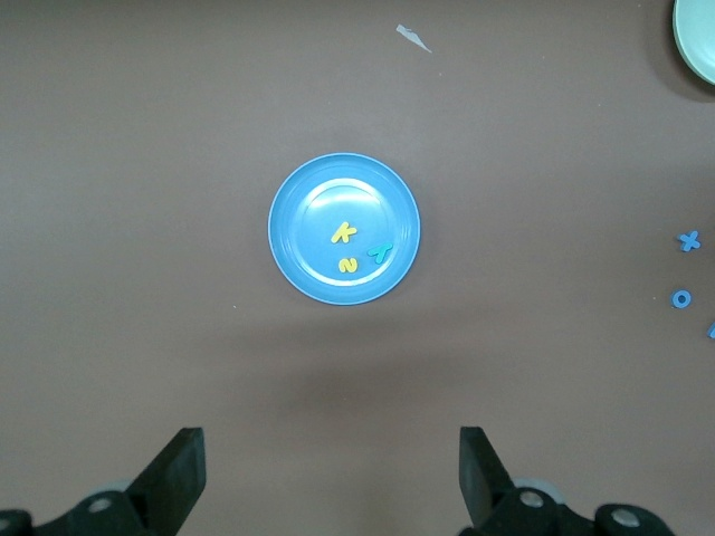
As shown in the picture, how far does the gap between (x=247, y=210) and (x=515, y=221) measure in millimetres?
363

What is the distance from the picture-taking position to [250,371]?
0.61 m

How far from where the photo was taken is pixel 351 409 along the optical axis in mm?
613

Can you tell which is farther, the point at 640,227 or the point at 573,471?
the point at 573,471

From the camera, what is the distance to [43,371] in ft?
1.98

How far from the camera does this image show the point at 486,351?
605 millimetres

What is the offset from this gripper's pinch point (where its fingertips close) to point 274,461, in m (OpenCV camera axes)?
(-0.115, 0.210, 0.457)

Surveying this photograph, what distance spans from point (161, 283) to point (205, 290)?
6.1 centimetres

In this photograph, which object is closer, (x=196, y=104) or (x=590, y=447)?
(x=196, y=104)

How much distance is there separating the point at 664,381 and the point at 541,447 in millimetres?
198

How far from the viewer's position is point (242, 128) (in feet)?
1.87

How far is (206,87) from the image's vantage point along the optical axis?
1.851 feet

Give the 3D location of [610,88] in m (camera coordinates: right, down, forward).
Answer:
(0.330, -0.244, 0.567)

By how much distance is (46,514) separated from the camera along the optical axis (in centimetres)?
62.8

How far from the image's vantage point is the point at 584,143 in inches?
22.65

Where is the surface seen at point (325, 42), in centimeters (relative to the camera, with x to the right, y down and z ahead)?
(-4.6, -29.9, 55.9)

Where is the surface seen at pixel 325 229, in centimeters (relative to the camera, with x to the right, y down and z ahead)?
(-4.7, -5.8, 57.8)

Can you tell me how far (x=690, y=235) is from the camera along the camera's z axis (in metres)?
0.58

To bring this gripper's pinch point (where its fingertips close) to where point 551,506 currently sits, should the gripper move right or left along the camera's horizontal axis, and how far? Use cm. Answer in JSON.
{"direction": "right", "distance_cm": 5.5}

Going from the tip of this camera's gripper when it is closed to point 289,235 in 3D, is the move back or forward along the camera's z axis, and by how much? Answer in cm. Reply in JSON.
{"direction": "forward", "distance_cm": 41.0}

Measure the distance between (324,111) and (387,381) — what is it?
0.38 m

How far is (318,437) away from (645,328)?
48.6cm

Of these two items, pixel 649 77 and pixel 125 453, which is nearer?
pixel 649 77

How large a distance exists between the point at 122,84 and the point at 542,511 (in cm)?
65.8

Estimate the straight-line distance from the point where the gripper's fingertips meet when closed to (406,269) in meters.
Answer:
0.42
